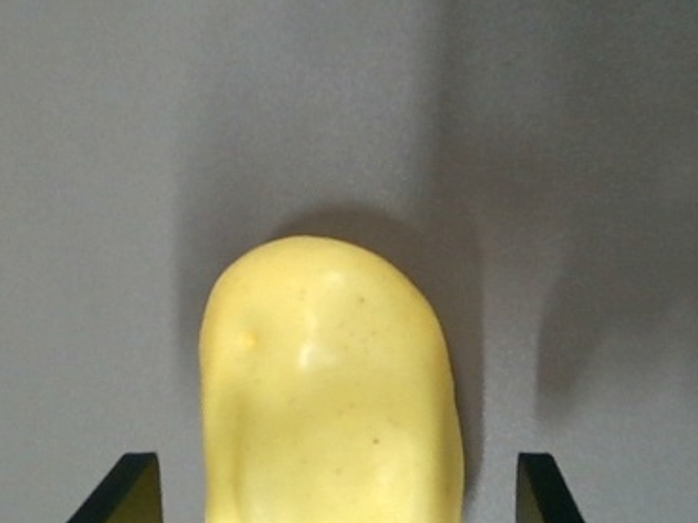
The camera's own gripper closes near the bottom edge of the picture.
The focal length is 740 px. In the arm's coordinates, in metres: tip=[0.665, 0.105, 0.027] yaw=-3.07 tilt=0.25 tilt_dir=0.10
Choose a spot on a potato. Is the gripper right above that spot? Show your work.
Potato: at (330, 423)
Spot straight below the gripper: (338, 511)
Offset right in the image ≈ 0.001 m
Offset up in the image ≈ 0.022 m
Image right, in the arm's axes = (cos(yaw), sin(yaw)) = (cos(-3.07), sin(-3.07)) = (-0.997, -0.072)
Image up, in the arm's axes = (-sin(yaw), cos(yaw)) = (0.072, -0.997)
Move = offset right × image right + offset up × image up = 0.001 × (-0.997, -0.072) + 0.022 × (0.072, -0.997) = (0.001, -0.022) m
Goal = tip + move = (0.665, 0.105) + (0.001, -0.022) = (0.666, 0.083) m
Length of the move = √(0.001² + (-0.022)²) = 0.022 m
Lined up (within 0.02 m)? 0.022 ≥ 0.02, so no
